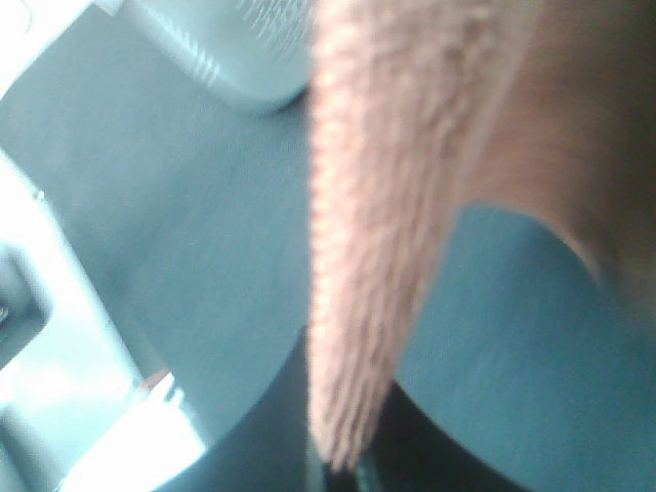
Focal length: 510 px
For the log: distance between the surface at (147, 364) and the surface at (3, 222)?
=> It comes to 21.9 cm.
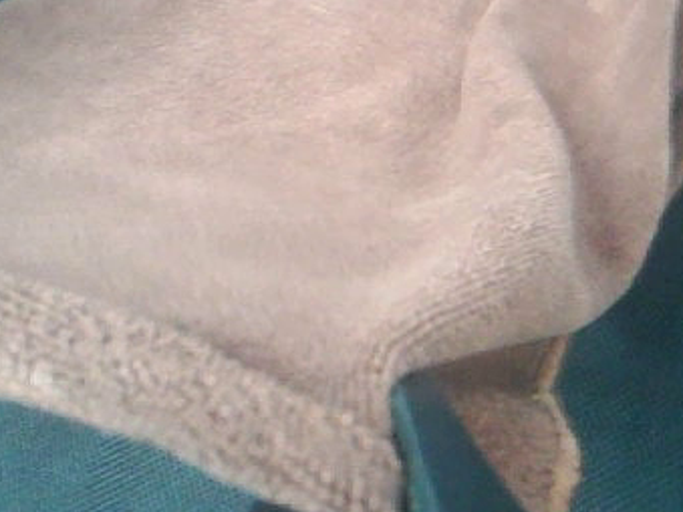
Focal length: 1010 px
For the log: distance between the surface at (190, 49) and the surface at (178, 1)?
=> It comes to 1.8 cm.
